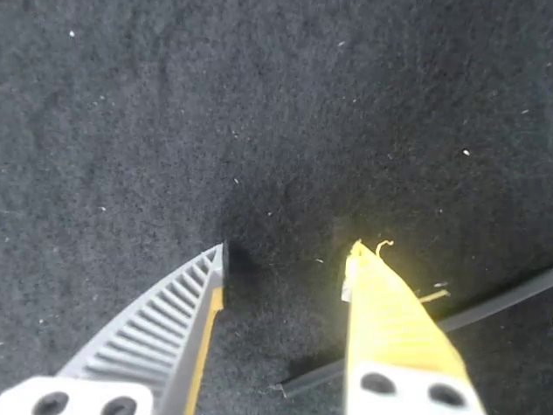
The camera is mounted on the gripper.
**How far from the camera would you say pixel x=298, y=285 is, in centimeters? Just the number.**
12.3

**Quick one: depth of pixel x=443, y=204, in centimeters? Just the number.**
11.7

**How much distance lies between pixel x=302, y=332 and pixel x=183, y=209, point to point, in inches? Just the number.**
2.1

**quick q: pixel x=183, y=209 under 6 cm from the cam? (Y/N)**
N

